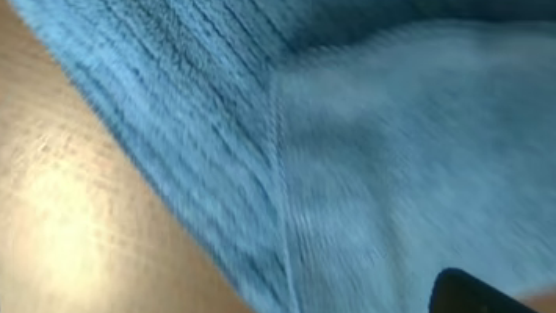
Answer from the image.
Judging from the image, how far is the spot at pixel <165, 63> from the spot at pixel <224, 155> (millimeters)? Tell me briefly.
The spot at pixel <165, 63> and the spot at pixel <224, 155> are 37 millimeters apart.
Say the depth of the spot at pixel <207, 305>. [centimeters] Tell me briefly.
The estimated depth of the spot at pixel <207, 305> from the camera is 19.3 centimeters.
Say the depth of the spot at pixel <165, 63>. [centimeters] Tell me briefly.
The z-distance from the camera to the spot at pixel <165, 63> is 16.1 centimeters.
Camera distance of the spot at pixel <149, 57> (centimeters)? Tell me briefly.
The spot at pixel <149, 57> sits 16.0 centimeters from the camera.
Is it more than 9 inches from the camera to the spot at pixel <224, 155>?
No
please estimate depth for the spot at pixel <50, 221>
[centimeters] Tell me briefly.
The camera is separated from the spot at pixel <50, 221> by 18.2 centimeters.
